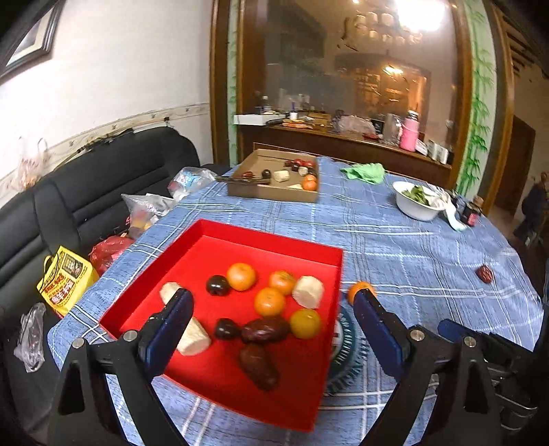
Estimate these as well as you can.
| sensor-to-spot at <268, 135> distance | 108cm |
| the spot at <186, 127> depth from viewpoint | 134cm |
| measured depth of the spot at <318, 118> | 101cm |
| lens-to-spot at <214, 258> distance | 31cm |
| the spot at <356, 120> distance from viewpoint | 98cm |
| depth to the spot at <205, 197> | 45cm |
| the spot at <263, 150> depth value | 68cm |
